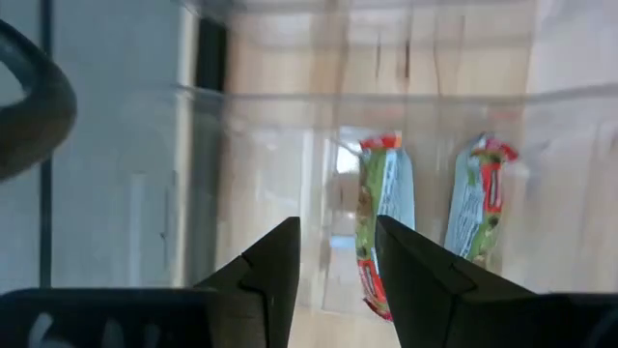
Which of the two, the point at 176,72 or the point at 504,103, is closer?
the point at 504,103

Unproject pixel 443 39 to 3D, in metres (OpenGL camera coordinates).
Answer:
(0.095, 0.099, -0.222)

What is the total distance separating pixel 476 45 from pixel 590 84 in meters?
0.074

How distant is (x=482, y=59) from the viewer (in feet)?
0.709

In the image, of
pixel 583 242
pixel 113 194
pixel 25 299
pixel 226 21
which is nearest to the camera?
pixel 25 299

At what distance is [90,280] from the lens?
31.8 centimetres

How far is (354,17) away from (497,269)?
0.211 meters

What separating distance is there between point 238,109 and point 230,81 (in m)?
0.025

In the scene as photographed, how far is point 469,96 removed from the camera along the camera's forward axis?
21.9 cm

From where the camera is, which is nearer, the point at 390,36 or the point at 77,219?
the point at 390,36

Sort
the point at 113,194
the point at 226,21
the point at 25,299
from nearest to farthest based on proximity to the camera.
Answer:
the point at 25,299, the point at 226,21, the point at 113,194

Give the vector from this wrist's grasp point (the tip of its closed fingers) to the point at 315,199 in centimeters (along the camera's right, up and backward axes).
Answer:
(-0.7, 0.1, -14.2)

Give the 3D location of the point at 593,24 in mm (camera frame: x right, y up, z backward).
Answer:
(181, 98, -199)

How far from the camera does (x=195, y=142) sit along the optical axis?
0.901ft

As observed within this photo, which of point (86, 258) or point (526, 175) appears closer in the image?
point (526, 175)

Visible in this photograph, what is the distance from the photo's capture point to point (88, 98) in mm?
307

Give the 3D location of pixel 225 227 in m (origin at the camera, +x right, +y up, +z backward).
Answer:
(-0.075, -0.044, -0.275)

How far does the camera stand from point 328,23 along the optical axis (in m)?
0.242

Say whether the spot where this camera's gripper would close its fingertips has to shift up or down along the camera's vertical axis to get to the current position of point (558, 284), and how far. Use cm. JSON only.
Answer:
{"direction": "down", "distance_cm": 5.4}

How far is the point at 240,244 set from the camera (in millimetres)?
271

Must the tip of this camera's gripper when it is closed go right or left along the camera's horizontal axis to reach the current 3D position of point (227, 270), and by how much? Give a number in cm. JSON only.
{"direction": "left", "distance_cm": 2.8}

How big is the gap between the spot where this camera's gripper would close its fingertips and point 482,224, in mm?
127

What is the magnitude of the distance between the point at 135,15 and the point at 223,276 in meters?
0.315

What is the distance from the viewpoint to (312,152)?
25.0cm

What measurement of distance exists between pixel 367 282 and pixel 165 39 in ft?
0.880

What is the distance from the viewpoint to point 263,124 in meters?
0.260

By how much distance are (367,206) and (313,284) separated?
88 mm
